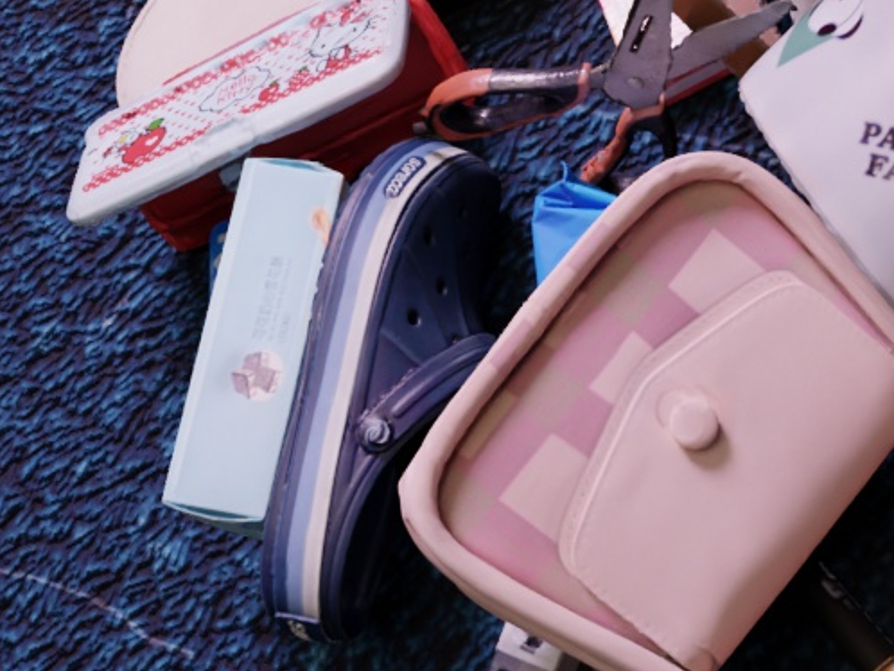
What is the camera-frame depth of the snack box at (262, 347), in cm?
79.3
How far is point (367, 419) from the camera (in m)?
0.73
